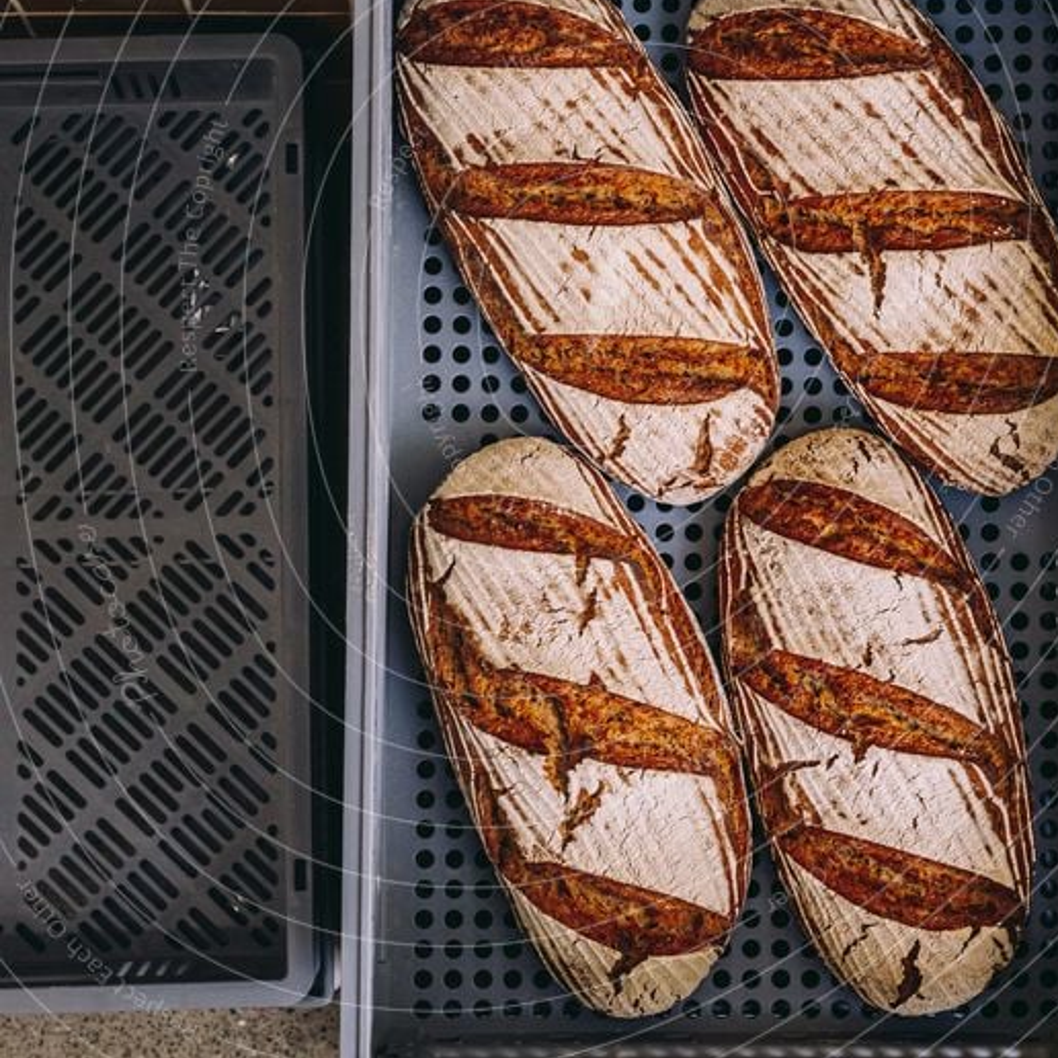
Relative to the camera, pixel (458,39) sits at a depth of 38.3 inches.
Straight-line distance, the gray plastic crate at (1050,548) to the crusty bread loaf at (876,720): 5.0 inches.
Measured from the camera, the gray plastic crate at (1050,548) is 40.0 inches away.
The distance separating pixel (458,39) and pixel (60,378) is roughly 10.5 inches.
